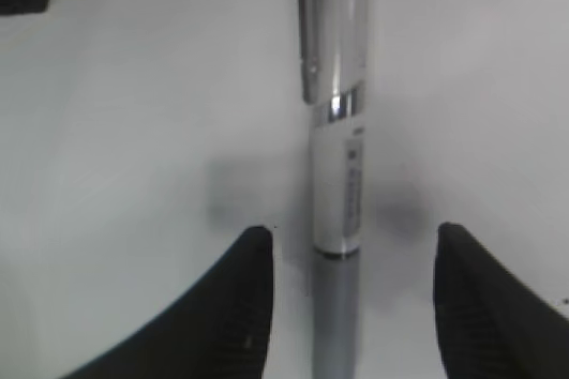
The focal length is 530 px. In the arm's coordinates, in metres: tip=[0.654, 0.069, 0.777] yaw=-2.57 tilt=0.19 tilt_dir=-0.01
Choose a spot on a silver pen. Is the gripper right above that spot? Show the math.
Silver pen: pixel (333, 153)
Spot straight below the gripper: (357, 248)
Gap right in the image ~ -0.006 m
Gap up in the image ~ 0.024 m
Image right, in the arm's axes = (cos(yaw), sin(yaw)) = (cos(-2.57), sin(-2.57)) = (-0.841, -0.541)
Image up, in the arm's axes = (-sin(yaw), cos(yaw)) = (0.541, -0.841)
Move = gap right * image right + gap up * image up = -0.006 * (-0.841, -0.541) + 0.024 * (0.541, -0.841) = (0.018, -0.017) m
Target = tip + move = (0.654, 0.069) + (0.018, -0.017) = (0.672, 0.052) m
Distance to move = sqrt(0.018**2 + (-0.017)**2) = 0.025 m
Lined up (within 0.02 m)? 0.025 >= 0.02, so no
